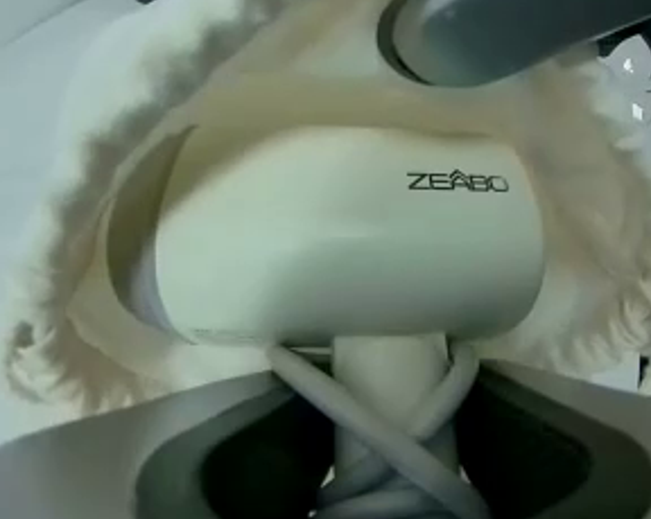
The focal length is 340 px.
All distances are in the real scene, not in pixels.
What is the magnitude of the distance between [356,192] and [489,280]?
40 millimetres

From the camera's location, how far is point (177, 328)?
0.092m

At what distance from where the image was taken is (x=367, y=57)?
2.72 inches

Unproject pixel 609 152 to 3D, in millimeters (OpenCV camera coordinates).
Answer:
(74, -26, 67)

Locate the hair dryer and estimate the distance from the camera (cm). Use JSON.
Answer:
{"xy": [346, 244], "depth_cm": 7.9}

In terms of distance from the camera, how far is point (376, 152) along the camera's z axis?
8.2 centimetres

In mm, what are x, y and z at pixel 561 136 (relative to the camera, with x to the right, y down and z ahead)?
(64, -32, 74)

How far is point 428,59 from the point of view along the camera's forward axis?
60 millimetres

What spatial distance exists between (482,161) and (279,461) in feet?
0.296

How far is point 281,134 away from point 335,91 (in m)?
0.019

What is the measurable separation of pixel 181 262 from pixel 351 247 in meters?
0.043

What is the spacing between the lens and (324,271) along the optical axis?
0.081 metres

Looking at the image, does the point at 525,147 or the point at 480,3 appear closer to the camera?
the point at 480,3

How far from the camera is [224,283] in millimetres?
85

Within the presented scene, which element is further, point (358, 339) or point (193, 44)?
point (358, 339)

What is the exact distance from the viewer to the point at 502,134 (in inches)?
3.29

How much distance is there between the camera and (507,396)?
7.0 centimetres
